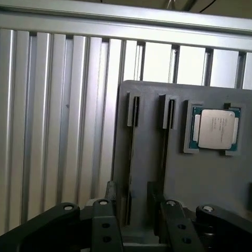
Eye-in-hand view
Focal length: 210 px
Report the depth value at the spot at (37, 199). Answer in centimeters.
23.4
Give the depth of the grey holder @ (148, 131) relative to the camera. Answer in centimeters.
23.6
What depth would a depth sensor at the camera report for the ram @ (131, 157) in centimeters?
22.3
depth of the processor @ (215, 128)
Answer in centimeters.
22.7
